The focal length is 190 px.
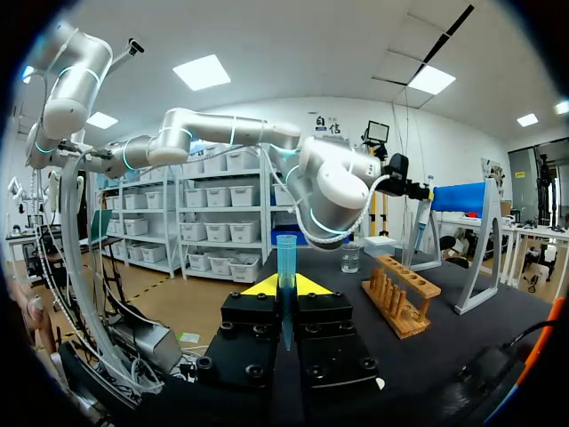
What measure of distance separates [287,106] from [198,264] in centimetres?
258.2

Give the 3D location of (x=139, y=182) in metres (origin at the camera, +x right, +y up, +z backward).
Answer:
(-2.296, 0.382, -2.199)

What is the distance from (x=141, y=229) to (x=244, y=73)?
9.214 feet

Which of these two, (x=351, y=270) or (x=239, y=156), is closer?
(x=351, y=270)

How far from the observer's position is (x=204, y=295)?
1.757m

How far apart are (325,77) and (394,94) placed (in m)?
1.164

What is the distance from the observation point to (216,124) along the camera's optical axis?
540 millimetres

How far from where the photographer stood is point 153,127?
8.924 ft

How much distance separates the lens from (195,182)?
2.589 metres

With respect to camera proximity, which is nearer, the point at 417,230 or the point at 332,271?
the point at 417,230

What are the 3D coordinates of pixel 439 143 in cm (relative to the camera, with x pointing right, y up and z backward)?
(271.3, 114.6, -240.1)

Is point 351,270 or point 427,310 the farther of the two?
point 351,270

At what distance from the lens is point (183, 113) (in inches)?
19.40

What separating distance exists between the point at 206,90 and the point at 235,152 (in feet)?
3.938

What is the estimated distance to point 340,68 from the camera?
178.9cm

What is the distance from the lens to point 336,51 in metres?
1.482

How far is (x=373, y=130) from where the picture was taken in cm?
169.7
